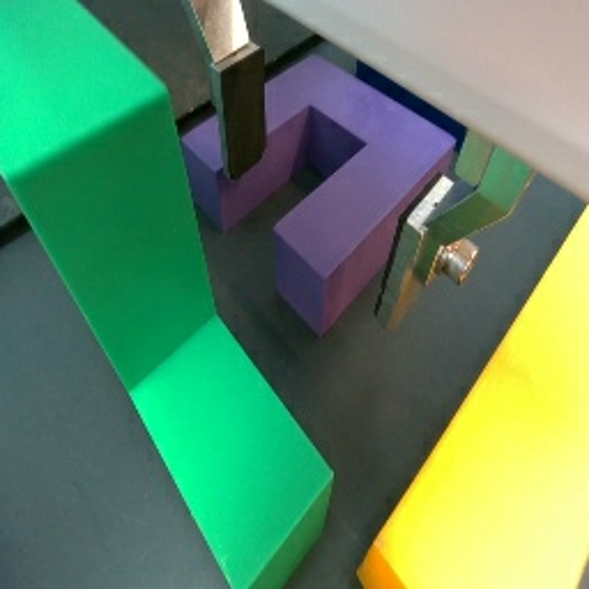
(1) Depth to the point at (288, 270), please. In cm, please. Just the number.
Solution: 15.5
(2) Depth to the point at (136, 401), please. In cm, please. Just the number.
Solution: 9.8
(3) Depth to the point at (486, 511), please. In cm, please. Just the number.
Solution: 9.1
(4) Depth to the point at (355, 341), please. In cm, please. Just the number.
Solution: 16.0
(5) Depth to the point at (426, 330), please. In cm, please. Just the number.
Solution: 16.2
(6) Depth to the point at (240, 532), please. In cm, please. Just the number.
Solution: 8.2
